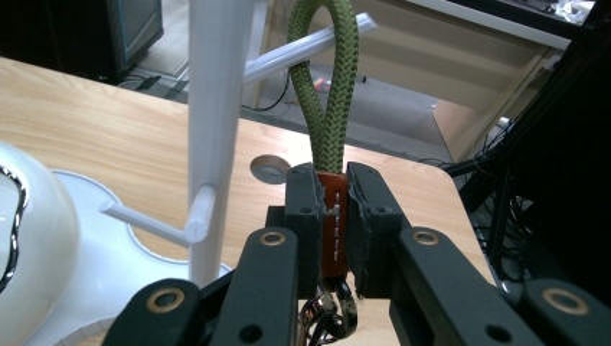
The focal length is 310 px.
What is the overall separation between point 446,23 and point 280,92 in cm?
86.7

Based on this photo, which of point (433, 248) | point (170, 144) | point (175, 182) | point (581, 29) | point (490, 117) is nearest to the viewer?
point (433, 248)

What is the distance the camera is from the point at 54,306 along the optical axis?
173 mm

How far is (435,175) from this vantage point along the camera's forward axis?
438 millimetres

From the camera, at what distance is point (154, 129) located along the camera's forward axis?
1.197 feet

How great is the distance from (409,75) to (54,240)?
4.834ft

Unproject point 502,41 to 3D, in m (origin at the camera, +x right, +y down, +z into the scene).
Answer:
(0.811, -0.541, 1.277)

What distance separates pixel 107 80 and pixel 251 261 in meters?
1.625

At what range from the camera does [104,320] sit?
204 millimetres

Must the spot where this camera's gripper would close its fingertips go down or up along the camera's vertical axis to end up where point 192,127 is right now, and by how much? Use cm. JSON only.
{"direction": "up", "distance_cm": 2.4}

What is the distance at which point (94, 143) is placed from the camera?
32.6 centimetres

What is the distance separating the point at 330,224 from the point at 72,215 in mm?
169

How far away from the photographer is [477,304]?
0.053m

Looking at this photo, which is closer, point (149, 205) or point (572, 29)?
point (149, 205)

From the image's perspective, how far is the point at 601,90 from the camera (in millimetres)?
968

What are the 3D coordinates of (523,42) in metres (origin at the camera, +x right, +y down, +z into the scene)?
(0.898, -0.534, 1.274)

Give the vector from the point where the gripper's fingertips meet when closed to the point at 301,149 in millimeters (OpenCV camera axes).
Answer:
(-13, -37, 294)

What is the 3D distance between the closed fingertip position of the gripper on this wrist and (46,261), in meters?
0.148

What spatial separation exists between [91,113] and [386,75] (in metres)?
1.292

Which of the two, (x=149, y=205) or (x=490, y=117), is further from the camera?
(x=490, y=117)

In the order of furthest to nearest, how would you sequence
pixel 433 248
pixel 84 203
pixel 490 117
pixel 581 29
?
pixel 490 117, pixel 581 29, pixel 84 203, pixel 433 248

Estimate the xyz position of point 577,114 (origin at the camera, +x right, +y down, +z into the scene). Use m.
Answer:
(0.899, -0.192, 1.026)

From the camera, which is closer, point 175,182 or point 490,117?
point 175,182

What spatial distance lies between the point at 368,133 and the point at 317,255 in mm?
1668

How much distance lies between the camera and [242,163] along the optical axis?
0.361 meters

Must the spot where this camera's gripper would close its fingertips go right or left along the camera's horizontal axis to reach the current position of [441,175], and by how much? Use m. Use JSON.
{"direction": "right", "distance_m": 0.185}

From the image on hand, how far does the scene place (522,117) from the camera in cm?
114.8
